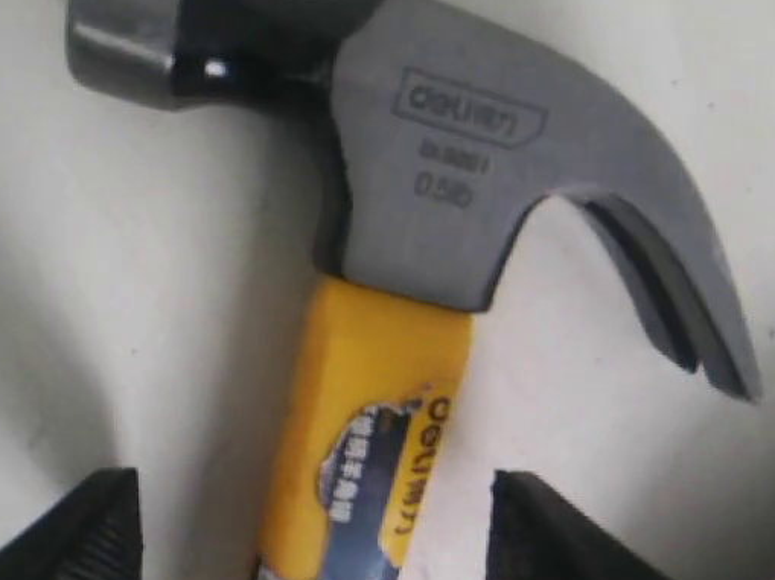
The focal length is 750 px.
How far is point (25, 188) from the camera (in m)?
0.110
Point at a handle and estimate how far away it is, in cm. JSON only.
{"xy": [382, 358], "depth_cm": 10.6}
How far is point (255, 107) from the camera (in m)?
0.101
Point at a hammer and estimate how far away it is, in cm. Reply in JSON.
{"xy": [449, 122], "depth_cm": 9.6}
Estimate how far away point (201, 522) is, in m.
0.126
